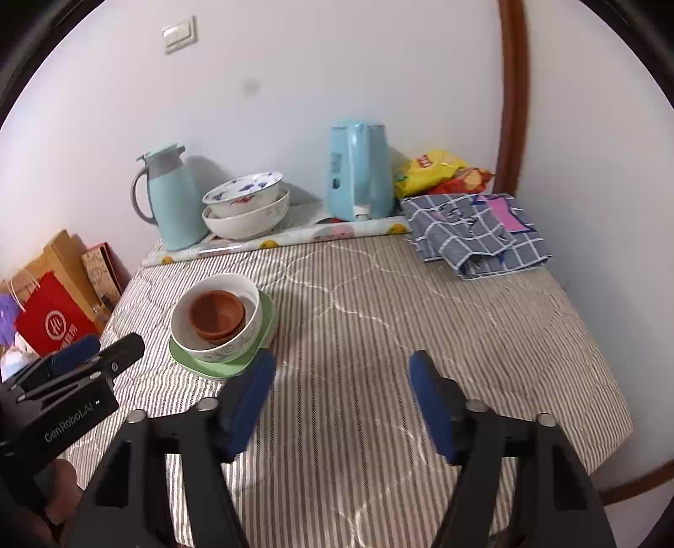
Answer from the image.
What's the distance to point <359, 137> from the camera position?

375 mm

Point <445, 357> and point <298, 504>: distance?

239 mm

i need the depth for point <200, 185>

560 mm

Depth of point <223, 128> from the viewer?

479 mm

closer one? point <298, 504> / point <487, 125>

point <298, 504>

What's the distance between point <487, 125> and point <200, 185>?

775 mm

